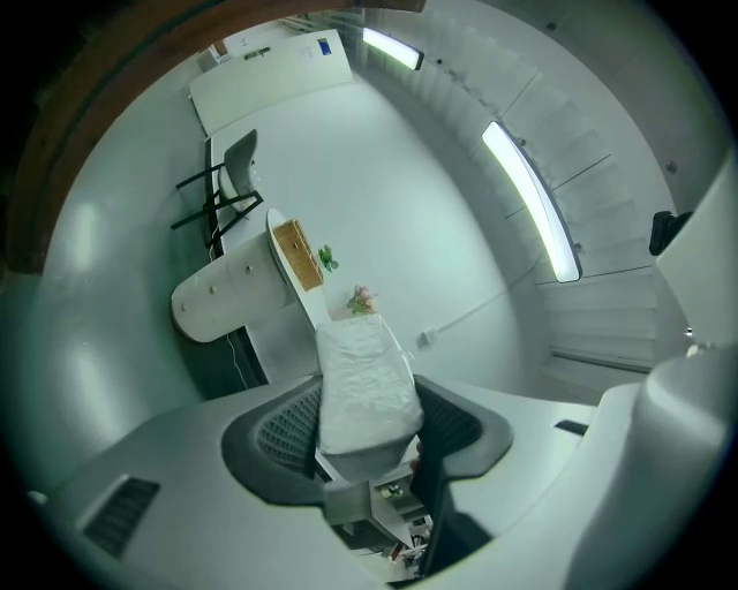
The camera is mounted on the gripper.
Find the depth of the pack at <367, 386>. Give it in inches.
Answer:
Approx. 3.8 in.
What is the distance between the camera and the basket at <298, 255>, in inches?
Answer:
Approx. 27.9 in.
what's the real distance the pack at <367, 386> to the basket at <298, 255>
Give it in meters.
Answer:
Approx. 0.714 m.
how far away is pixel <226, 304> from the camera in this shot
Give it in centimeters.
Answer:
Approx. 69.3 cm.
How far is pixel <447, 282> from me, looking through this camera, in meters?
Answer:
Approx. 1.311 m.
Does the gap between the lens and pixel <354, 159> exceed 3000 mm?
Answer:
No.
